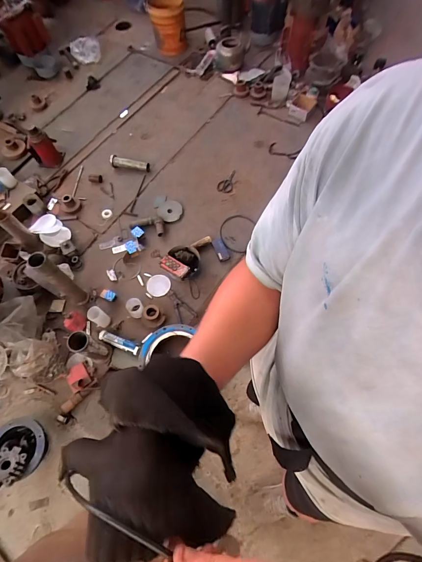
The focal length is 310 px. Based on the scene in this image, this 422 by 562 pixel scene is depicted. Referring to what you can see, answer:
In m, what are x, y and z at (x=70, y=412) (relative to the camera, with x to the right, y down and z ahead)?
(-0.708, 0.661, 1.563)

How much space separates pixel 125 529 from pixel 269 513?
4.349ft

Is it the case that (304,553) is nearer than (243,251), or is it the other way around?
(304,553)

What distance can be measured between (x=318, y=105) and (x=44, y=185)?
7.453 ft

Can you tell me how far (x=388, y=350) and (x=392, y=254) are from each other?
3.14 inches

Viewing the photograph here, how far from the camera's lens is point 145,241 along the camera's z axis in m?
2.038

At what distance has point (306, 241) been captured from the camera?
1.044ft

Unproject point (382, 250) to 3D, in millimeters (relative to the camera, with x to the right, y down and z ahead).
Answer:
(132, -24, 239)

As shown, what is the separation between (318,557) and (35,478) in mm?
1291

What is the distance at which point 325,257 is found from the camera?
0.966 feet

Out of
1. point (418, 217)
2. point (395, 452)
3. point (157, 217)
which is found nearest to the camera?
point (418, 217)

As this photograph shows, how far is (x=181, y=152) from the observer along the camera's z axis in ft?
8.063

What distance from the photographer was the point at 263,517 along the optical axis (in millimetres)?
1291

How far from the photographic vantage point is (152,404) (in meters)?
0.291

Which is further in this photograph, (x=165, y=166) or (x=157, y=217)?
(x=165, y=166)

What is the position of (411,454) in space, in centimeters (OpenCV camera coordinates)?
(17.0, 14.7, 26.2)

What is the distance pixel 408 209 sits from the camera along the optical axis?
0.224m

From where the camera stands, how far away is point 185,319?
5.860 ft

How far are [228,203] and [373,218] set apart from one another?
2.003 metres

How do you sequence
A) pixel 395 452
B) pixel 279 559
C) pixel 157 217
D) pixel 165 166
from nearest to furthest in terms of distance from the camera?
pixel 395 452 → pixel 279 559 → pixel 157 217 → pixel 165 166

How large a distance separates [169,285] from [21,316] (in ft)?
2.585

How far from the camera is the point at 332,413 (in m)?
0.351

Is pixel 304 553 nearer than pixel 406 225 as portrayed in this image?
No
